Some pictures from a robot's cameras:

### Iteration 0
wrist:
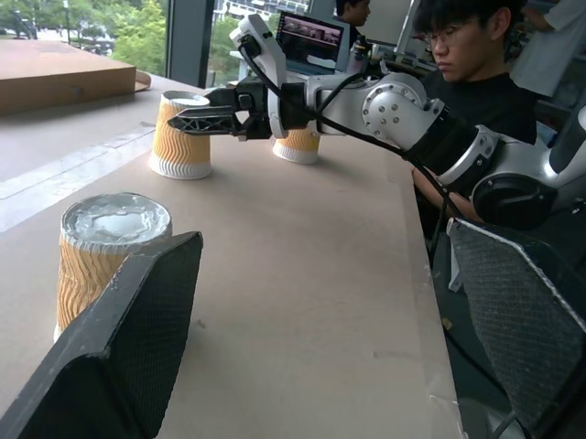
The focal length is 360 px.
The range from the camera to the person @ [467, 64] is 83.5 centimeters.
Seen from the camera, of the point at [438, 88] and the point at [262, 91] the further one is the point at [438, 88].
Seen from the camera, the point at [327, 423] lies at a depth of 20.1 centimeters.
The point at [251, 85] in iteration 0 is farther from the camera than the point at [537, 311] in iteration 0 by 28.2 centimeters.

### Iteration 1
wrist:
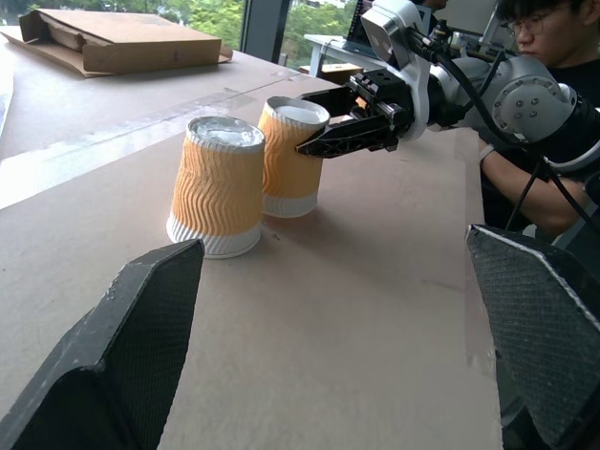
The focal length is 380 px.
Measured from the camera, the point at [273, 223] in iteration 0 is 36.4 centimeters away.
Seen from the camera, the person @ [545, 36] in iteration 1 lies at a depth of 78.6 centimeters.

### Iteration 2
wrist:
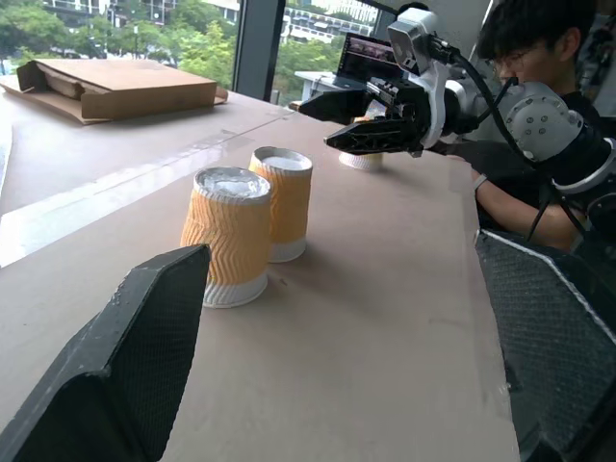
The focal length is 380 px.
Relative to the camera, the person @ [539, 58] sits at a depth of 78.7 centimeters.
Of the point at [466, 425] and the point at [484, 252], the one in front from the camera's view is the point at [484, 252].
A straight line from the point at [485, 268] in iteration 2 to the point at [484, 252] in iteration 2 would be 0.7 centimeters long.
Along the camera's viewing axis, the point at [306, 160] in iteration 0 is 51.4 centimeters out.
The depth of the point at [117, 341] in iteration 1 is 6.0 centimeters.
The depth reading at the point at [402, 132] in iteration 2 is 33.3 centimeters.
